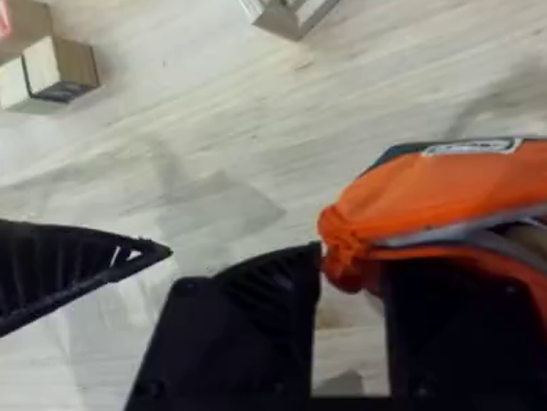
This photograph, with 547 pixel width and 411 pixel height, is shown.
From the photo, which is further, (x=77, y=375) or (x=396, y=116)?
(x=77, y=375)

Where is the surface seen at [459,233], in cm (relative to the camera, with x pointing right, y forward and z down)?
(6.5, 16.9, 1.0)

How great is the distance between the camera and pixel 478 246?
16.6cm

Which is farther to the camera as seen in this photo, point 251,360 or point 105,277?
point 105,277

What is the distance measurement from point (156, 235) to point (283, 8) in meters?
0.17

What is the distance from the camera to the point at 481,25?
9.00 inches

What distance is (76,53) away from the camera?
0.36 meters

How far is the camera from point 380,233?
6.88 inches

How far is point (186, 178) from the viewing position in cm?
33.3

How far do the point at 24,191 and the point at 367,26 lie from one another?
30.0 centimetres

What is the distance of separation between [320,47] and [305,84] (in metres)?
0.02

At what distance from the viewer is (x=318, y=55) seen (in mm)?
276

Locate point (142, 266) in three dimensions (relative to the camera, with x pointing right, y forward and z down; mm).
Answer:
(-54, 221, 26)

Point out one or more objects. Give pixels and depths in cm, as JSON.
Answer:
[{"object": "bag", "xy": [546, 177], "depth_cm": 16.6}]

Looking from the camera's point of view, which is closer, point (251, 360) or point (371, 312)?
point (251, 360)

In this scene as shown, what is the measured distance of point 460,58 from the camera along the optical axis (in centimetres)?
23.5

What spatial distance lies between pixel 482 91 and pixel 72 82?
261 mm

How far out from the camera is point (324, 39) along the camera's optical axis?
0.27 meters
